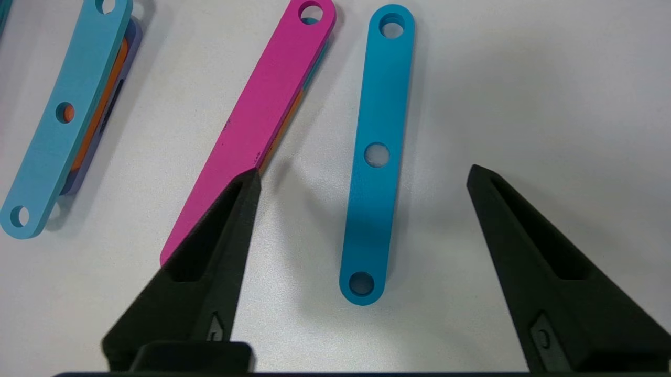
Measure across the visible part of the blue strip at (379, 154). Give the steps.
Real span: about 1.8 cm
Opposite edges: (354, 152), (400, 157)
Span in the image = sqrt((400 - 354)^2 + (157 - 152)^2) = 46 px
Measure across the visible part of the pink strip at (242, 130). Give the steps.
Real span: about 2.0 cm
Opposite edges: (226, 122), (270, 145)
Span in the image = sqrt((270 - 226)^2 + (145 - 122)^2) = 50 px
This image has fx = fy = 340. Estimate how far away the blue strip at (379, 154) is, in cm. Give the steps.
Distance from the camera = focal length * real span / span in the image = 340 * 1.8 / 46 = 13.3 cm
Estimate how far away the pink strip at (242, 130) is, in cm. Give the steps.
Distance from the camera = focal length * real span / span in the image = 340 * 2.0 / 50 = 13.6 cm
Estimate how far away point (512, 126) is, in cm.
13.1
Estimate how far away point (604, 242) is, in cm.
12.6
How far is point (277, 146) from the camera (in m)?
0.145
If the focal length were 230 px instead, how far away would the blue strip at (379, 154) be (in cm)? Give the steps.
Distance from the camera = focal length * real span / span in the image = 230 * 1.8 / 46 = 9.0 cm
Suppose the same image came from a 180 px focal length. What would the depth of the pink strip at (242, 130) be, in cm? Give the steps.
Distance from the camera = focal length * real span / span in the image = 180 * 2.0 / 50 = 7.2 cm
